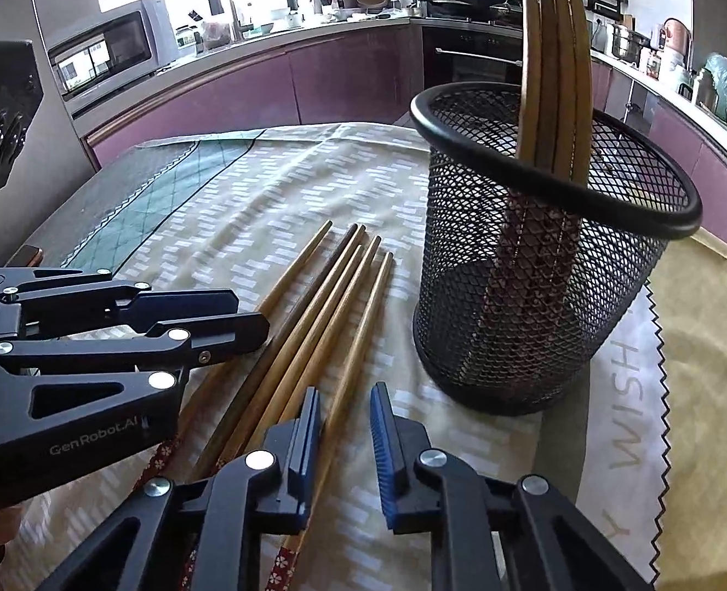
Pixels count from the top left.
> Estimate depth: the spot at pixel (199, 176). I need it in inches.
approximately 10.8 in
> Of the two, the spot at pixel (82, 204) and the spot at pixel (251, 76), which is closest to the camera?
the spot at pixel (82, 204)
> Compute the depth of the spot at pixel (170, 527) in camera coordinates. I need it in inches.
approximately 2.0 in
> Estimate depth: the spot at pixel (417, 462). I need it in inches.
approximately 3.0 in
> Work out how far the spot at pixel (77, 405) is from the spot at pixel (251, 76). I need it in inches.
approximately 41.0 in
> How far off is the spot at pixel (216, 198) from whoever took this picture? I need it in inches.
approximately 9.5 in
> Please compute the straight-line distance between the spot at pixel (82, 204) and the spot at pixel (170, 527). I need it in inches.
approximately 16.3 in
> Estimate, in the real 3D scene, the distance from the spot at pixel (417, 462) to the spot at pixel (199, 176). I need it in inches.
approximately 11.9 in
